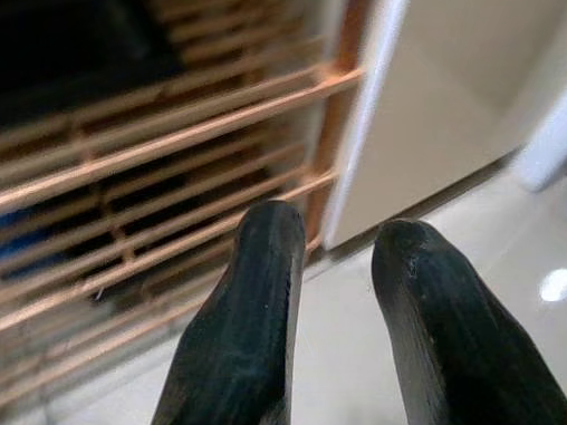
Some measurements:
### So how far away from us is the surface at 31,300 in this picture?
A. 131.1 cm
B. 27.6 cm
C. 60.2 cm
C

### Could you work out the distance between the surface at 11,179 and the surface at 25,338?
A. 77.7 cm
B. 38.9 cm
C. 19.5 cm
B

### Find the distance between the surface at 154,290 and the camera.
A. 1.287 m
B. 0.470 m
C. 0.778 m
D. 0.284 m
C

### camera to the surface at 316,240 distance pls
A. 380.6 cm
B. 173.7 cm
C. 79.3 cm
C

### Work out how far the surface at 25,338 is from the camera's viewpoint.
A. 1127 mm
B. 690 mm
B

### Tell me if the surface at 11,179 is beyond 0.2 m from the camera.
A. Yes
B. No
A

